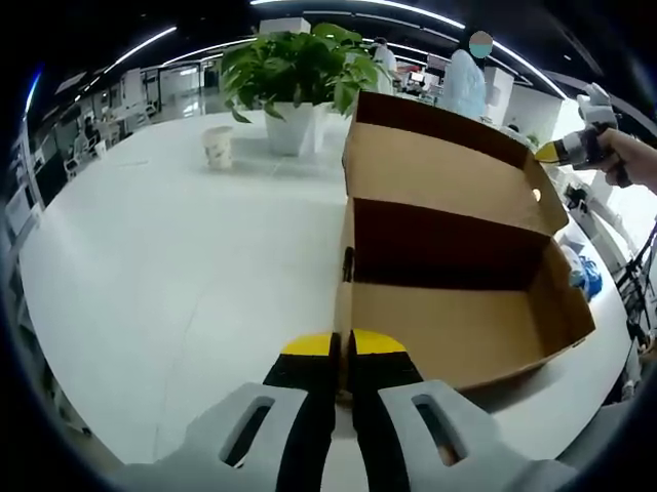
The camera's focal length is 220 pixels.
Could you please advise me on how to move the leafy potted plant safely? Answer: Hold the pot and keep it upright
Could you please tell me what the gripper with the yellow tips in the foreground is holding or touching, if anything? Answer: The near side edge of the open brown box
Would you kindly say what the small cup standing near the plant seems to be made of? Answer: The small cup seems to be made of paper.
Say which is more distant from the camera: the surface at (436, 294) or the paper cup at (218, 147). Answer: the paper cup at (218, 147)
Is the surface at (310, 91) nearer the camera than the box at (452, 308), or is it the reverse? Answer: the box at (452, 308)
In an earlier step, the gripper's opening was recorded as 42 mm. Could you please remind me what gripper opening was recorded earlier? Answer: 42 mm
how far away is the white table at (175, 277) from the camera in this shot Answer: 20.3 cm
